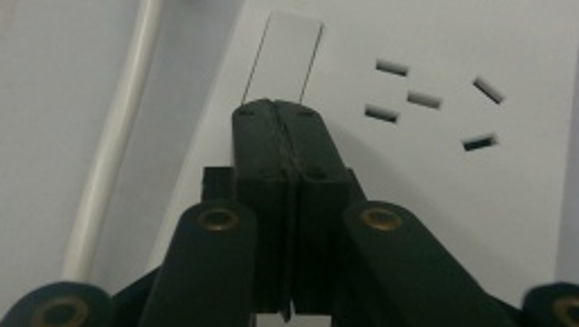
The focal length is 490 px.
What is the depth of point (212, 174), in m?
0.089
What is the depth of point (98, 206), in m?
0.122
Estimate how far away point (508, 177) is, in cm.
11.1
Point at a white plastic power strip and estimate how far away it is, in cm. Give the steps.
Pixel: (411, 19)
Edges: (234, 38), (572, 75)
Size in pixels = √((572 − 234)² + (75 − 38)²) = 340 px
Real size ≈ 8.4 cm
Depth = focal length × real size / size in pixels = 490 × 8.4 / 340 = 12.1 cm
